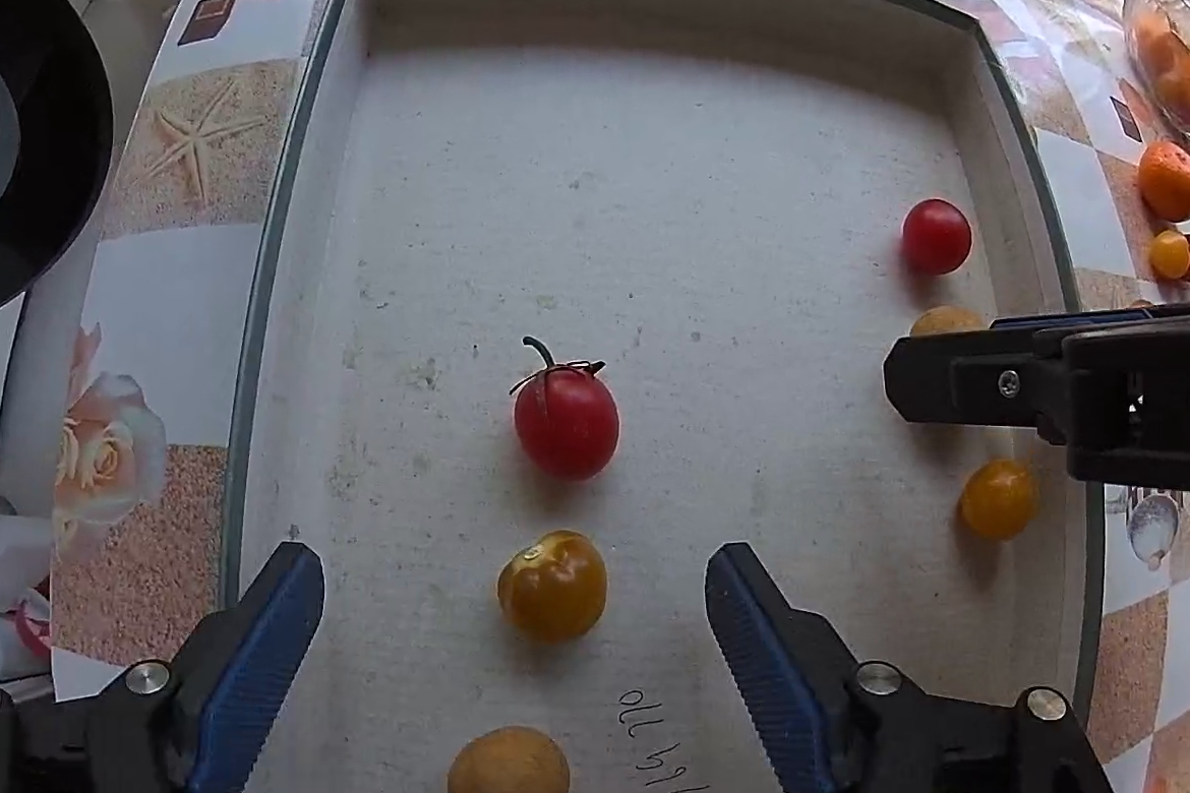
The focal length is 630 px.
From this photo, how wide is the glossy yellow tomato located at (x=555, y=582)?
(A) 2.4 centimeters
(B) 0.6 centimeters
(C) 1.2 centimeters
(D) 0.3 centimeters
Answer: A
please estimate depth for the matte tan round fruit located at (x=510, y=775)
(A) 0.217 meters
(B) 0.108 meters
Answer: B
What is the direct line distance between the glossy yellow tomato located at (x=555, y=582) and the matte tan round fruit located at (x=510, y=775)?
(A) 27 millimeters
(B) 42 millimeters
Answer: B
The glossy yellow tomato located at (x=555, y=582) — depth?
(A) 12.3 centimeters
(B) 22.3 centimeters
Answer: A
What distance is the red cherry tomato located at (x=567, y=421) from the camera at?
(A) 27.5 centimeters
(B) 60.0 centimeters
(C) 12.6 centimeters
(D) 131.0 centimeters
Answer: C
